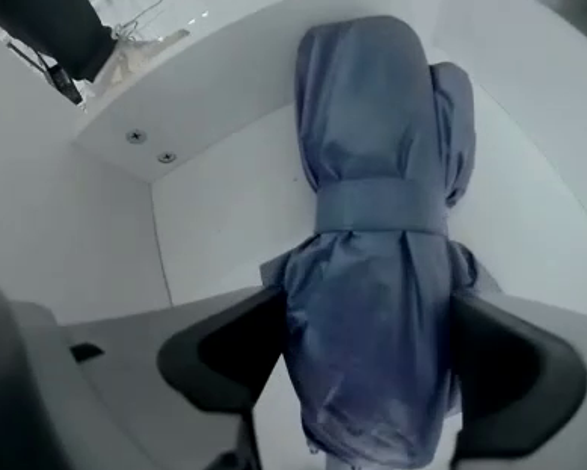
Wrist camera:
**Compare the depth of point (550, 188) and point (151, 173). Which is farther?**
Point (151, 173).

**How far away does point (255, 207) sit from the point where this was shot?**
Roughly 16.4 centimetres.

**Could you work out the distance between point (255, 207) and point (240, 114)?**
Roughly 7.2 centimetres.

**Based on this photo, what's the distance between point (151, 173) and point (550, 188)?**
Roughly 32.1 centimetres.

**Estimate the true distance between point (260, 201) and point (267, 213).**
Roughly 1.1 centimetres.

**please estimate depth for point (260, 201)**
Roughly 16.4 centimetres.

